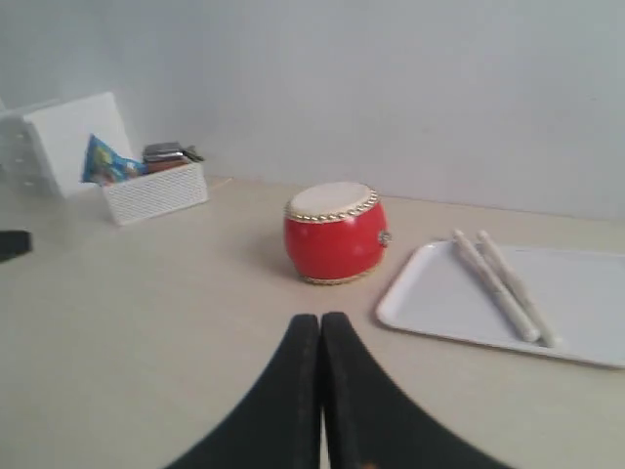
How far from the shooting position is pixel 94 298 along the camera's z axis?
0.724 metres

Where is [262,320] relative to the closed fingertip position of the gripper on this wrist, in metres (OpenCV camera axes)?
(-0.061, 0.094, 0.465)

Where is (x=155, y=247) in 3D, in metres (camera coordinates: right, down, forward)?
(-0.279, 0.058, 0.868)

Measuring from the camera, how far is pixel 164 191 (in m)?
1.019

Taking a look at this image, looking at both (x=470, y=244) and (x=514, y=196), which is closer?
(x=470, y=244)

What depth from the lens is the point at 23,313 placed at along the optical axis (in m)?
0.721

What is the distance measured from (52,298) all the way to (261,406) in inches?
30.90

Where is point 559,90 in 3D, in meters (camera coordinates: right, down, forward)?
(0.319, -0.161, 0.625)

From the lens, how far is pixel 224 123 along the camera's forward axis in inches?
44.38

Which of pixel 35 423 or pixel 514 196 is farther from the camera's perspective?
pixel 514 196

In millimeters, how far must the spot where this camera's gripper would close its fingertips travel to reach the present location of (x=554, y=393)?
374

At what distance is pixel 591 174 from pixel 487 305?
0.846 feet

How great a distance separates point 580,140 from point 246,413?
0.677 meters

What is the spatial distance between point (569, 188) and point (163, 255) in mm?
639

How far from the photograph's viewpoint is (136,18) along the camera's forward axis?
3.852 ft

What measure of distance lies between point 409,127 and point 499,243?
0.250m

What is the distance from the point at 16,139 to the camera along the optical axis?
4.426 feet

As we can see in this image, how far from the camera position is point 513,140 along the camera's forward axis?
27.22 inches

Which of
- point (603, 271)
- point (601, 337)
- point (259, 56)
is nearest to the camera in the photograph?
point (601, 337)

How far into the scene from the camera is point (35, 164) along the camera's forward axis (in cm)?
133.8

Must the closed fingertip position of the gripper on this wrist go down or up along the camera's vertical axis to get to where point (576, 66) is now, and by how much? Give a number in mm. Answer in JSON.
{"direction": "up", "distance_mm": 217}

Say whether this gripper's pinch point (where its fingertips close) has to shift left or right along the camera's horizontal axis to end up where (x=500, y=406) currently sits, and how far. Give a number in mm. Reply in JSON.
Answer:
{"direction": "right", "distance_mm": 157}

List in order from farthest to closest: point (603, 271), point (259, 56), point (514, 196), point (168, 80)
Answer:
point (168, 80) → point (259, 56) → point (514, 196) → point (603, 271)

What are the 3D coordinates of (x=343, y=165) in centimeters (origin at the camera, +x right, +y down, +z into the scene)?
(6.3, -9.7, 93.3)

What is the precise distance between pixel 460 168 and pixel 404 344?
14.42 inches

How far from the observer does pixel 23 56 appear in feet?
5.604

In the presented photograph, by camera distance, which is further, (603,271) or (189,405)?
(603,271)
